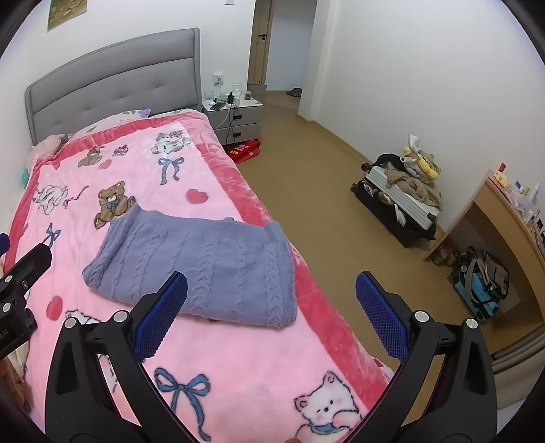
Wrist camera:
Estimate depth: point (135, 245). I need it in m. ~0.452 metres
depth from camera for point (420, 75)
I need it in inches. ~41.9 inches
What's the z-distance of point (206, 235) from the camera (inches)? ~20.1 inches
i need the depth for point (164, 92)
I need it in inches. ~47.8 inches
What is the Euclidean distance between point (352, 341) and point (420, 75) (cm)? ~185.3 centimetres
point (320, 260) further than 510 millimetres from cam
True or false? True
